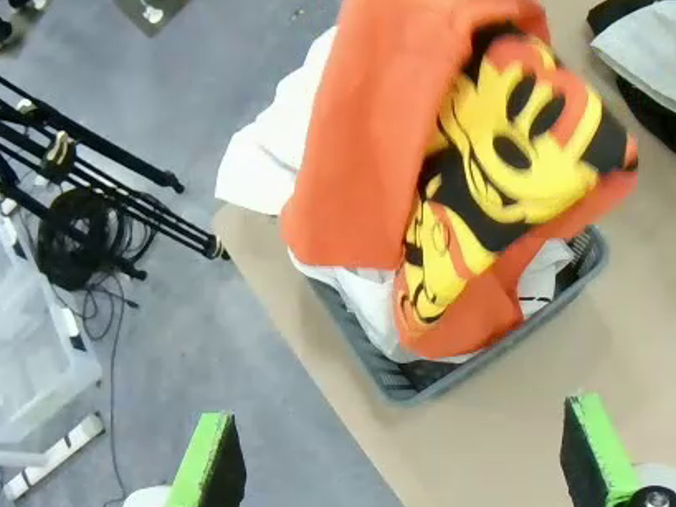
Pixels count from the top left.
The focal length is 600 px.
Query: At what distance from the camera does pixel (x=85, y=438) appear? Round it.
Result: 5 ft.
Query: Depth check: which is nearer the camera, pixel (x=643, y=202) or pixel (x=209, y=157)?
Result: Pixel (x=643, y=202).
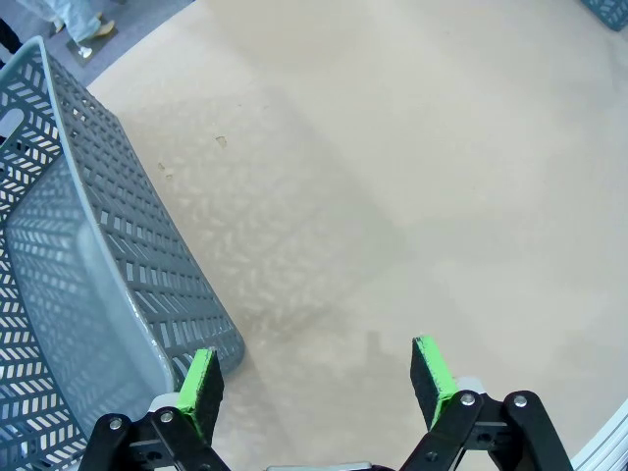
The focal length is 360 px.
Query: At what distance from the camera does pixel (x=22, y=325) appear? Round it.
Result: 1 ft.
Query: Depth check: which is nearer the camera, pixel (x=466, y=21) or pixel (x=113, y=48)?
Result: Pixel (x=466, y=21).
